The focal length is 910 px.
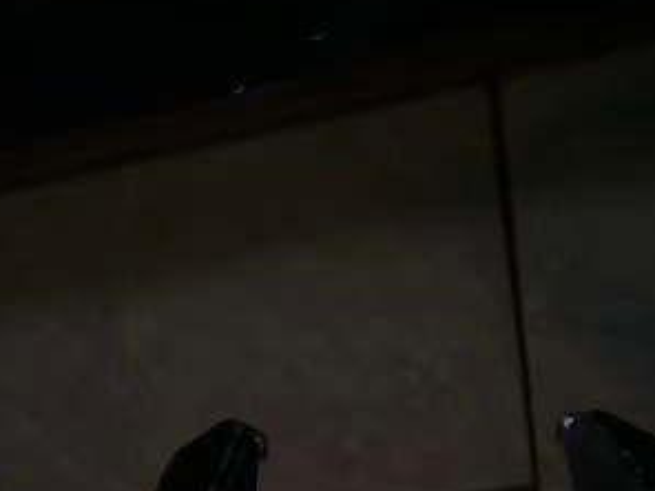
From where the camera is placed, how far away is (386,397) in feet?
1.066

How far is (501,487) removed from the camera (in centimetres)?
35.3

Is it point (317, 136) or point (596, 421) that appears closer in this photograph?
point (596, 421)

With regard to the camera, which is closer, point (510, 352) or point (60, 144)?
point (60, 144)

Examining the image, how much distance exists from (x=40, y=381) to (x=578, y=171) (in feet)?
0.647

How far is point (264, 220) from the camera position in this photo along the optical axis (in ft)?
0.930

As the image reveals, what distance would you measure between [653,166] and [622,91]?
29 millimetres

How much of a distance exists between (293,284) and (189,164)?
0.054 metres

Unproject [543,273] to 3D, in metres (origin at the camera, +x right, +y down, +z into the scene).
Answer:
(0.071, 0.009, 0.296)

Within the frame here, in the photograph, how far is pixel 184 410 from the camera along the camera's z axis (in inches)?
12.84

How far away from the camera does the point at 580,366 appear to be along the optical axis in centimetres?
31.8

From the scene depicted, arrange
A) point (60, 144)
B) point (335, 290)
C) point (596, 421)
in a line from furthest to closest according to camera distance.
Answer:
1. point (335, 290)
2. point (60, 144)
3. point (596, 421)

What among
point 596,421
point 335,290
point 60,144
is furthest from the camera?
point 335,290

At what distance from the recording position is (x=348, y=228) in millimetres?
285

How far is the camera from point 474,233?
28.7 centimetres

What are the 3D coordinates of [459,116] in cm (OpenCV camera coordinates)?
(3.9, -3.7, 26.5)

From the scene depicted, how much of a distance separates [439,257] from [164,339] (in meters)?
0.098

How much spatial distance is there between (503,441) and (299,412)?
7.9 cm

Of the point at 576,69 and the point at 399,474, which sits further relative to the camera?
the point at 399,474

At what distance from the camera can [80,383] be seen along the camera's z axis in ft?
1.046

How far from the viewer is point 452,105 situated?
0.263m

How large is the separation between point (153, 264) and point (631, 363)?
0.171m

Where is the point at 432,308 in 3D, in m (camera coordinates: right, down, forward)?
(0.036, 0.021, 0.303)
